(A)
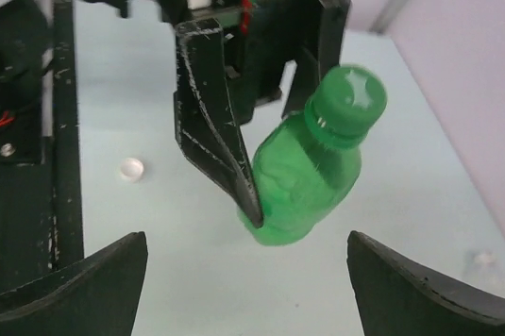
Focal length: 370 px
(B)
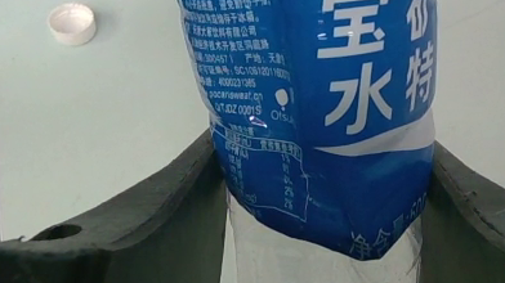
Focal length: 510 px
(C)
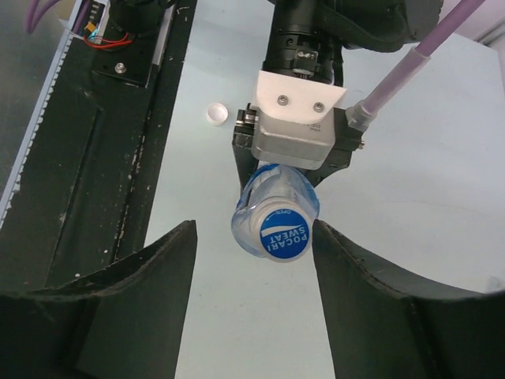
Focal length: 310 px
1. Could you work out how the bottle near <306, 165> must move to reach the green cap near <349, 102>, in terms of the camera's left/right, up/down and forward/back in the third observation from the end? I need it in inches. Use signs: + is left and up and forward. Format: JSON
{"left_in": -0.5, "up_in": 0.9, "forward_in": -1.3}
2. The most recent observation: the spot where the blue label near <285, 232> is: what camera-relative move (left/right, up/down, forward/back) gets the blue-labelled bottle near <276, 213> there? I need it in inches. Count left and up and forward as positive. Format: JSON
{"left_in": -0.2, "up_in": -0.4, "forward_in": 0.0}
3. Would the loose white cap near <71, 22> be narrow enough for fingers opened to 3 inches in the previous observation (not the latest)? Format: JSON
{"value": true}
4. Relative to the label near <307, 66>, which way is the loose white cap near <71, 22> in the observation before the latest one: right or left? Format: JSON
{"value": "left"}
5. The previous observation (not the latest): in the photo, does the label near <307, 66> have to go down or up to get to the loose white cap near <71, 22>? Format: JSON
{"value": "up"}
